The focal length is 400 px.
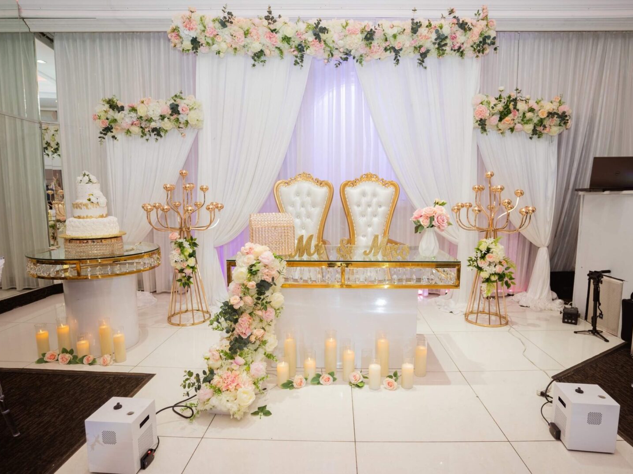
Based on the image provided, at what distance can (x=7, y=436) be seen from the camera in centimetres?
221

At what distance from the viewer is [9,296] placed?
15.4ft

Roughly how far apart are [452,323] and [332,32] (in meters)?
3.38

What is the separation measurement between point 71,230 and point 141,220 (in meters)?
1.62

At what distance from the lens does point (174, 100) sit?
4419mm

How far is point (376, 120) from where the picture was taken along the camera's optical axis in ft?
15.3

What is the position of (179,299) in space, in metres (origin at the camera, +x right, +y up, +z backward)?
(-1.71, -0.78, -4.94)

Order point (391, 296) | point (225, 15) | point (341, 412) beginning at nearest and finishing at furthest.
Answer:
point (341, 412) → point (391, 296) → point (225, 15)

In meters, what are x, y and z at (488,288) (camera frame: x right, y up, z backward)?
(1.66, -0.50, -3.85)

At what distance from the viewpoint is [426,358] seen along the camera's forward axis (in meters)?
3.11

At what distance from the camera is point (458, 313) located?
446 centimetres

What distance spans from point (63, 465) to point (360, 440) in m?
1.52

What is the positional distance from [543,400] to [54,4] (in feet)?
20.1

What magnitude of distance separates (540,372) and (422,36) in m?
3.52

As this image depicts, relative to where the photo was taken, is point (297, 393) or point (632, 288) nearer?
point (297, 393)

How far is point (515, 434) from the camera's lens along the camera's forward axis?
2.23 m

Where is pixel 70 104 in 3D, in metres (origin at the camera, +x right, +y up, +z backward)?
(-3.09, 1.67, -4.99)

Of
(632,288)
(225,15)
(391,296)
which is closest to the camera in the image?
(391,296)

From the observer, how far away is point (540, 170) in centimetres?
462

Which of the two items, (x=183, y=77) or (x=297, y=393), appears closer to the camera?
(x=297, y=393)

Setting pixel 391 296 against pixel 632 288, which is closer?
pixel 391 296

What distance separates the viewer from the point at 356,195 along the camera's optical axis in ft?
14.6

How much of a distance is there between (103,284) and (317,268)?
5.80ft
